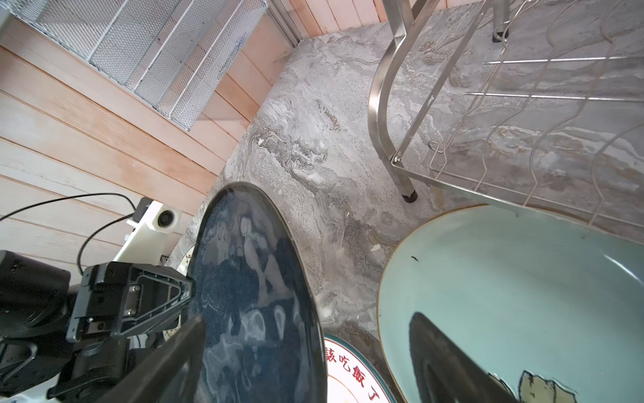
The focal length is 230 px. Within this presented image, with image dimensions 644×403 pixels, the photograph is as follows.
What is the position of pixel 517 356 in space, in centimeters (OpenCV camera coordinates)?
(16.4, 11.5, 17.6)

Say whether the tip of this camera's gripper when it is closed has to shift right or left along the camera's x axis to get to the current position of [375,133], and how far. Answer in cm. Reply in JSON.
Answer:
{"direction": "right", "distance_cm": 5.9}

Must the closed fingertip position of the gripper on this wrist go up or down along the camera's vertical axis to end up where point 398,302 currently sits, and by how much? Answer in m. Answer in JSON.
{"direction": "down", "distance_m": 0.050}

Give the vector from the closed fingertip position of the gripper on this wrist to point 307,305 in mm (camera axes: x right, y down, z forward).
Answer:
(-1, 1, 22)

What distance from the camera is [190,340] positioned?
7.6 centimetres

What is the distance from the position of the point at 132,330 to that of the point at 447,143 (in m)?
0.389

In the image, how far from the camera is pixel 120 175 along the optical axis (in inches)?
22.15

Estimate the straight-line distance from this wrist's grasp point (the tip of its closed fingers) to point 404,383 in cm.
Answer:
17.3

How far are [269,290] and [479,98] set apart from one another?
1.064ft

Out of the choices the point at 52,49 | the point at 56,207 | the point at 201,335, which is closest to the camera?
the point at 201,335

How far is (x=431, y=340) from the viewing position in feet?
0.268

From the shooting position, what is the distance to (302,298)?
0.395ft

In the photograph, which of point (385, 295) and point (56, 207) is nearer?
point (385, 295)

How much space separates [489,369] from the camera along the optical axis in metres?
0.182

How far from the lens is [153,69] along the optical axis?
1.465 feet

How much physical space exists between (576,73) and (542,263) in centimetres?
19.3

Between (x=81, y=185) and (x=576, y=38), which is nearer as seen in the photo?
(x=576, y=38)

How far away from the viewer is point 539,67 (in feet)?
0.831

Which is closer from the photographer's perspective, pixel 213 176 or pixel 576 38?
pixel 576 38

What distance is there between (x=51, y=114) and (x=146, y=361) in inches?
25.88

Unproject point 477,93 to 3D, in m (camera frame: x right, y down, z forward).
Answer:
(0.212, -0.124, 0.283)

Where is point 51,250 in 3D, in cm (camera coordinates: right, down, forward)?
(-60.9, 11.5, 53.1)

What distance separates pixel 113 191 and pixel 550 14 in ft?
2.801

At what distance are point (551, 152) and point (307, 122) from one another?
37.0 cm

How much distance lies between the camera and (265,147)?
53.9 centimetres

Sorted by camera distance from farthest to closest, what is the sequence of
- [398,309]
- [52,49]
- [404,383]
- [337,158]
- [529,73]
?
[52,49] → [337,158] → [529,73] → [398,309] → [404,383]

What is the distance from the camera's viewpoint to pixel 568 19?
0.836 ft
